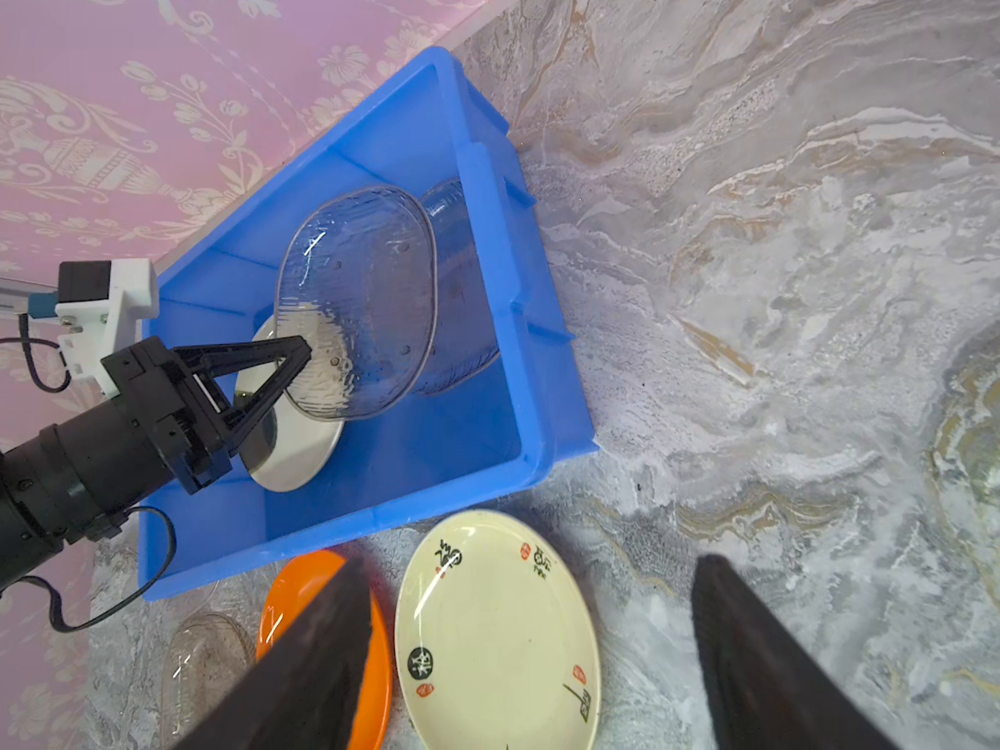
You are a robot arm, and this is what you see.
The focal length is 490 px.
From the viewpoint of this photo, the blue plastic bin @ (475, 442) is 34 cm away.
Relative to the jaws, the side-to-side position of the orange plate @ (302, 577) is 18 cm left.
The side-to-side move that centers the gripper on the blue plastic bin is 3 cm left.
